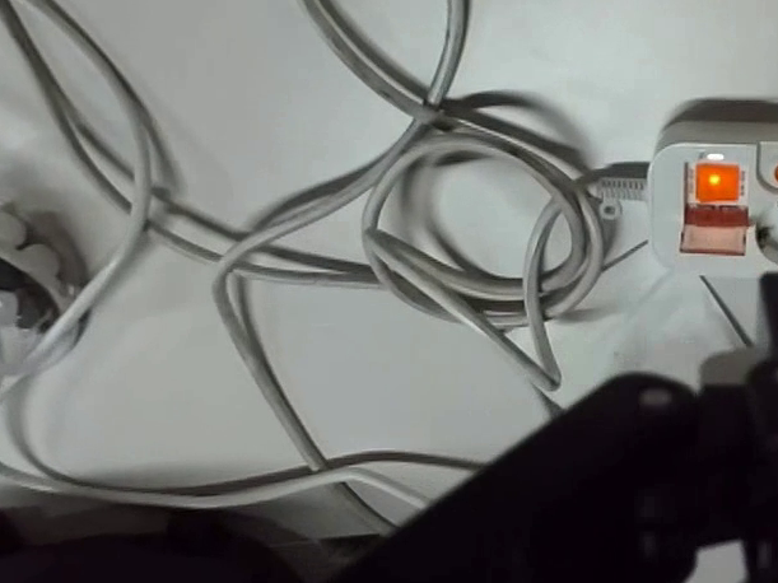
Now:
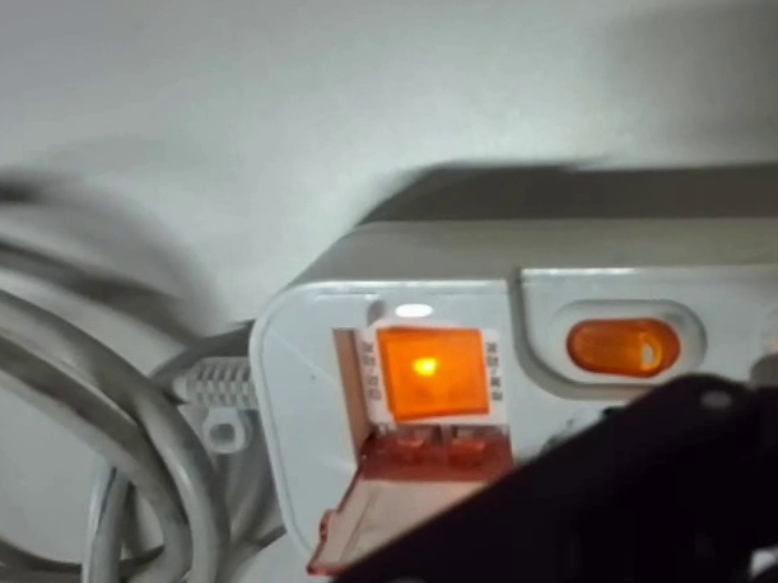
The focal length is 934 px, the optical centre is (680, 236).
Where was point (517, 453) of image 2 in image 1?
[750, 216]
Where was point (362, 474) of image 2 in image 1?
[686, 223]
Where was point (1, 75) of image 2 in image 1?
[524, 51]
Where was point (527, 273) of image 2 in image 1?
[762, 143]
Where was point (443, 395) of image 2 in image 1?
[719, 192]
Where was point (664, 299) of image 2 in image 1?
out of view
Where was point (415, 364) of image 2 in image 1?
[710, 179]
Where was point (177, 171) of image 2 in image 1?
[594, 95]
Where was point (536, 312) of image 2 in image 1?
[763, 159]
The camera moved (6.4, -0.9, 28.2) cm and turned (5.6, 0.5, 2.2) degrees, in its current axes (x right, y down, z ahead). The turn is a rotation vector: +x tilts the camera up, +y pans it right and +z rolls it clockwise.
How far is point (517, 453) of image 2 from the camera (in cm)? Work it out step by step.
Match in image 1: (750, 216)
Lens distortion: small
With the camera's turn undone = (750, 216) rotated by (-5.6, -0.5, -2.2) degrees = (743, 305)
Parallax in x = 743 - 517 = 226 px
Pixels from centre = 743 - 680 = 63 px
Depth = (focal length * move right - pixels from centre * move ahead) / parallax = (934 * 6.4 - 63 * 28.2) / 226 = (5977.6 - 1776.6) / 226 = 4201 / 226 = 18.6 cm
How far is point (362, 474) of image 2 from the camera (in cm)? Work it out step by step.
Match in image 1: (686, 223)
Lens distortion: small
With the camera's turn undone = (686, 223) rotated by (-5.6, -0.5, -2.2) degrees = (679, 314)
Parallax in x = 679 - 362 = 317 px
Pixels from centre = 679 - 680 = -1 px
Depth = (focal length * move right - pixels from centre * move ahead) / parallax = (934 * 6.4 - (-1) * 28.2) / 317 = (5977.6 - (-28.2)) / 317 = 6005.8 / 317 = 18.9 cm
